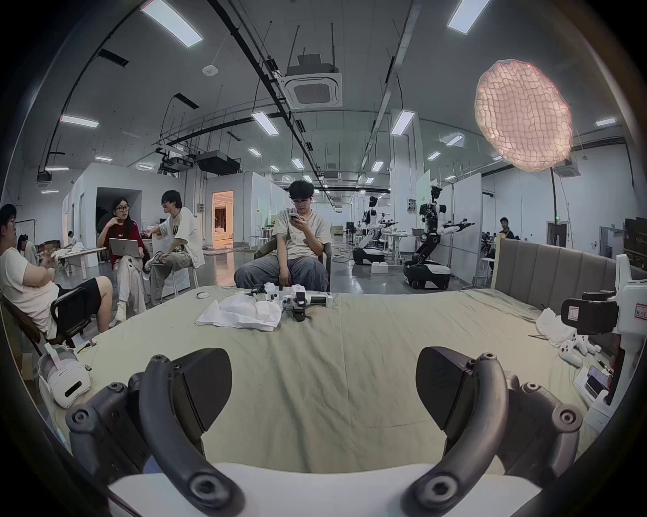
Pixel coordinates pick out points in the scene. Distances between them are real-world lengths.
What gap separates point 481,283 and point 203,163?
859.6 cm

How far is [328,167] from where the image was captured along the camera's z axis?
26.678 ft

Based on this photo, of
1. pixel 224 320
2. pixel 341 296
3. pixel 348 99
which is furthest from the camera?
pixel 348 99

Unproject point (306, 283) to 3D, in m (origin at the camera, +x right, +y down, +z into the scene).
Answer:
(-0.106, 0.145, 1.135)

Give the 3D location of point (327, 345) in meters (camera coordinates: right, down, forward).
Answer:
(0.011, 0.270, 0.555)

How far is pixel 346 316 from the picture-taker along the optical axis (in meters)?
0.764

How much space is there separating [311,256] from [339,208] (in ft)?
21.651

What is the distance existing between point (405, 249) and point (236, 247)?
595.1 cm

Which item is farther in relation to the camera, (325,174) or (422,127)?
(325,174)

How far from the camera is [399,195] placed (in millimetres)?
5652

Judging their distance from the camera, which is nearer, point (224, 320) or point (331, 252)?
point (224, 320)

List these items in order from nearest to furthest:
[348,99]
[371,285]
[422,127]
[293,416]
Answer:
[293,416]
[371,285]
[348,99]
[422,127]

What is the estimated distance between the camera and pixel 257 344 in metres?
0.539

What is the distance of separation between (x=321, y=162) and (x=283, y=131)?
2.706 meters

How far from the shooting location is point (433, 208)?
2391 mm

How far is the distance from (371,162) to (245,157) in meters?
5.159

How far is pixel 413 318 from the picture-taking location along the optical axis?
726mm

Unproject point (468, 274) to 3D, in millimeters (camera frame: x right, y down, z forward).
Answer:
(2331, 249, 2497)

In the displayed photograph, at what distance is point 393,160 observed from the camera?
556.2 cm

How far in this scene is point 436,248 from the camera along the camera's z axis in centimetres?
374.4

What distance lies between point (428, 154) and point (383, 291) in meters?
6.834

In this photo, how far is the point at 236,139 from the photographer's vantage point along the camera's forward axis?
589.4 cm

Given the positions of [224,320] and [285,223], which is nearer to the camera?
[224,320]
